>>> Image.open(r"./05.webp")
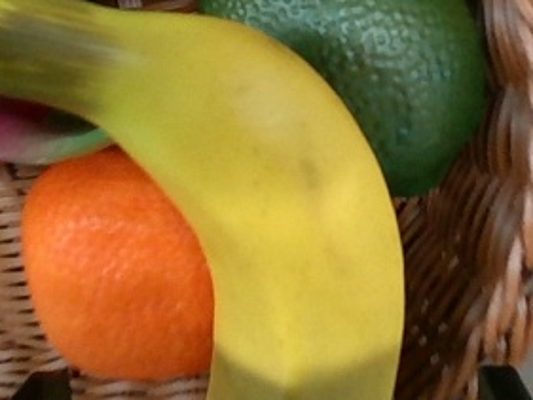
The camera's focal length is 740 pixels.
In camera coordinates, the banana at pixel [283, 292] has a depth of 13 cm.
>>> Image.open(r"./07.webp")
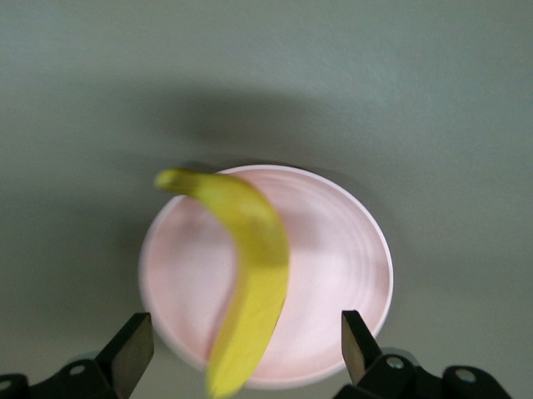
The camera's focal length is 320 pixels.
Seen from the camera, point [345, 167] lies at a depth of 25 cm.
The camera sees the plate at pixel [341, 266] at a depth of 27 cm.
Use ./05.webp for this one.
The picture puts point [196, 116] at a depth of 12 cm.
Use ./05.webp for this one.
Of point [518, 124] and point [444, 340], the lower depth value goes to point [518, 124].
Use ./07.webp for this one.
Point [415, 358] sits 30 cm from the camera.
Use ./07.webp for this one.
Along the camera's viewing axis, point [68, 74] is 24 cm out.
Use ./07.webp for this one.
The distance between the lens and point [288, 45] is 23 cm.
